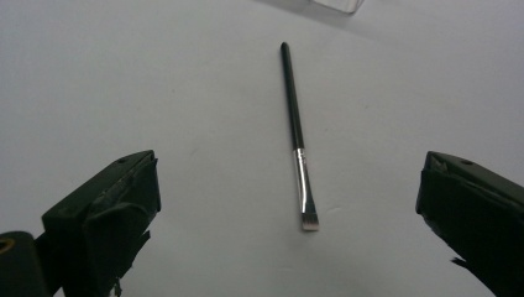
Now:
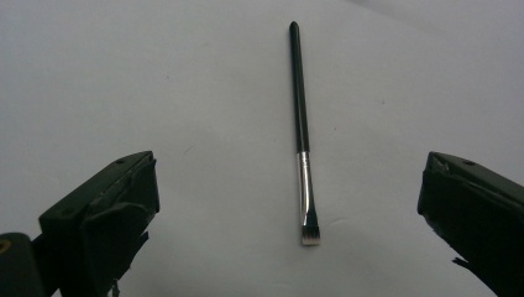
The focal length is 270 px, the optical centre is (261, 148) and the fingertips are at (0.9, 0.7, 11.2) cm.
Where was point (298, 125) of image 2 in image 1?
[293, 127]
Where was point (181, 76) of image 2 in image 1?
[184, 89]
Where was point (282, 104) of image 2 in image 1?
[277, 110]
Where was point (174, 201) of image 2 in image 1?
[180, 197]
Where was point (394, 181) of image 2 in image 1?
[384, 173]
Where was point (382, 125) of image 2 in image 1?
[368, 126]
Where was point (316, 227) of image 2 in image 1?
[315, 214]
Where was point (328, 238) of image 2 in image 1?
[326, 224]
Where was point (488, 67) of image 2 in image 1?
[459, 78]
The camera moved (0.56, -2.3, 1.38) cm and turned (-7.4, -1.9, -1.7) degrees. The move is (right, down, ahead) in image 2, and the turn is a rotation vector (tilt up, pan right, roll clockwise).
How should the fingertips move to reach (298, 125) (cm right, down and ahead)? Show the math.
Same point in image 1: (293, 127)
Lens distortion: small
With the camera's turn undone = (293, 127) rotated by (7.4, 1.9, 1.7) degrees = (304, 92)
Shift in y = 92 − 125 = -33 px
Pixels from centre = 92 − 148 = -56 px
Depth = (focal length × move down − pixels from centre × move ahead) ÷ shift = (270 × (-2.3) − (-56) × 1.38) ÷ (-33) = (-621 − (-77.28)) ÷ (-33) = -543.72 ÷ (-33) = 16.5 cm
Right of the camera = (x − centre x) × depth ÷ focal length = (298 − 261) × 16.5 ÷ 270 = 2.3 cm
Down from the camera = (y − centre y) × depth ÷ focal length = (125 − 148) × 16.5 ÷ 270 = -1.4 cm
Offset = (right, down, depth) − fingertips = (2.3, -1.4, 16.5) − (0.9, 0.7, 11.2) = (1.4, -2.1, 5.3) cm
Between the fingers? no
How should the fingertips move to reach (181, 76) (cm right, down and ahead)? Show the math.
Same point in image 1: (184, 89)
Lens distortion: small
With the camera's turn undone = (184, 89) rotated by (7.4, 1.9, 1.7) degrees = (193, 50)
Shift in y = 50 − 76 = -26 px
Pixels from centre = 50 − 148 = -98 px
Depth = (focal length × move down − pixels from centre × move ahead) ÷ shift = (270 × (-2.3) − (-98) × 1.38) ÷ (-26) = (-621 − (-135.24)) ÷ (-26) = -485.76 ÷ (-26) = 18.7 cm
Right of the camera = (x − centre x) × depth ÷ focal length = (181 − 261) × 18.7 ÷ 270 = -5.5 cm
Down from the camera = (y − centre y) × depth ÷ focal length = (76 − 148) × 18.7 ÷ 270 = -5.0 cm
Offset = (right, down, depth) − fingertips = (-5.5, -5.0, 18.7) − (0.9, 0.7, 11.2) = (-6.4, -5.7, 7.5) cm
Between the fingers? no
